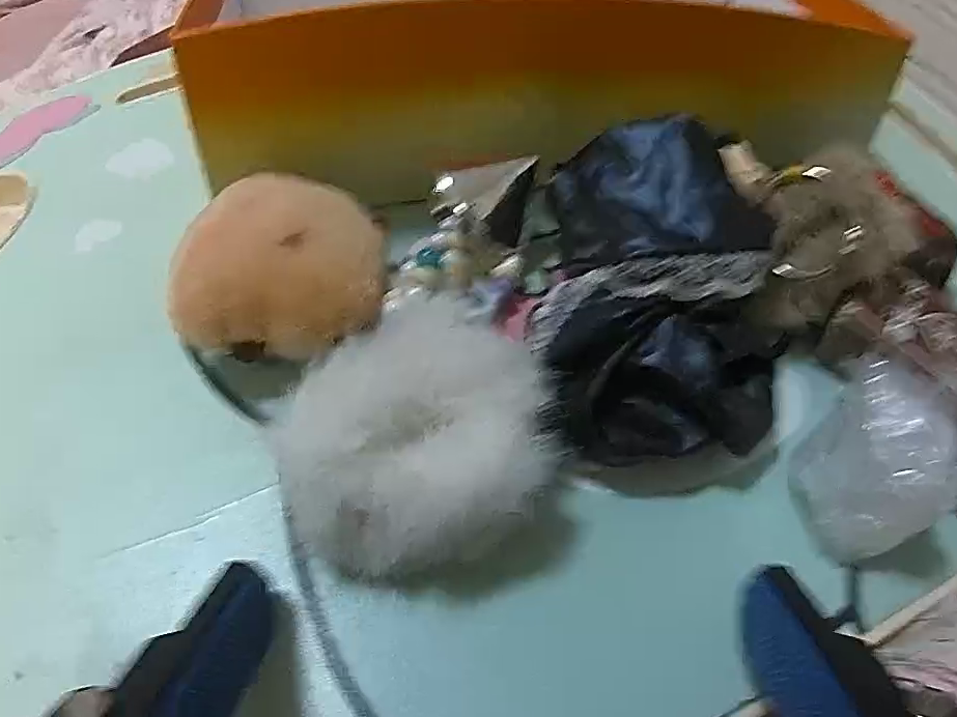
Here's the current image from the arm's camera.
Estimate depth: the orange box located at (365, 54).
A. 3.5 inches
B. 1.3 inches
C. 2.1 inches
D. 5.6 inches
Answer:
D
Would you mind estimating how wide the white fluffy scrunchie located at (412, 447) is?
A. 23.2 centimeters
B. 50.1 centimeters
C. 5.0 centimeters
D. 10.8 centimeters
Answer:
C
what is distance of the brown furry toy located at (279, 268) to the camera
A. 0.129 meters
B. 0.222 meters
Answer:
A
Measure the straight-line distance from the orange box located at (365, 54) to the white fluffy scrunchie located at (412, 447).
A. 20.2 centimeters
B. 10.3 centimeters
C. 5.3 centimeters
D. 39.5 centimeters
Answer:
B
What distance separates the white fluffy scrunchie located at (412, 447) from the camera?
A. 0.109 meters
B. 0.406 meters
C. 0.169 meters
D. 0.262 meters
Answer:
A
